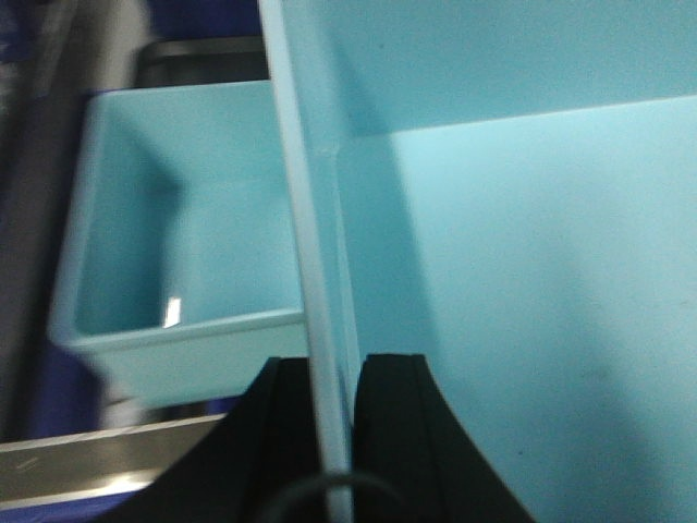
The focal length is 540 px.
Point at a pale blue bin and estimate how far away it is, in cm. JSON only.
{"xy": [178, 299], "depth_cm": 42.5}
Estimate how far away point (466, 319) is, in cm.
19.6
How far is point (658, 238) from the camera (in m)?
0.209
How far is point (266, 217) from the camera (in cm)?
48.1
